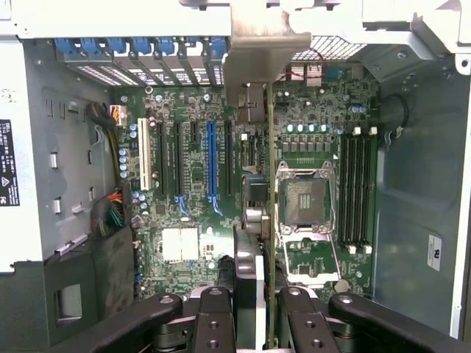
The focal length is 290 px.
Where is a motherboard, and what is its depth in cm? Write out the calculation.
Position in the image: (190, 158)
Endpoints: (133, 204), (375, 178)
Size in pixels = √((375 − 133)² + (204 − 178)²) = 243 px
Physical size ≈ 30.6 cm
Distance from the camera = focal length × physical size / size in pixels = 290 × 30.6 / 243 = 36.5 cm
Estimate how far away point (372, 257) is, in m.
0.376
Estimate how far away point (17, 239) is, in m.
0.218
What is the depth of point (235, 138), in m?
0.357
